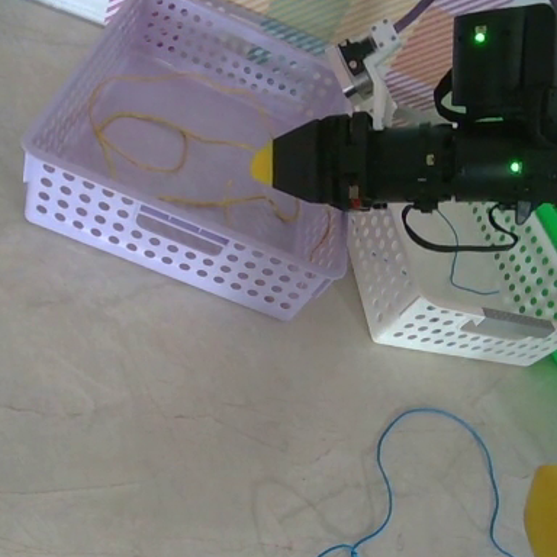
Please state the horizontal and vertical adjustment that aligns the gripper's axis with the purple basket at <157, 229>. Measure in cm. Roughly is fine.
6 left, 8 down
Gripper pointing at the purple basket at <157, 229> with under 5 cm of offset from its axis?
No.
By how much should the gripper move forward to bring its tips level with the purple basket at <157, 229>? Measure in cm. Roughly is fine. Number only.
33
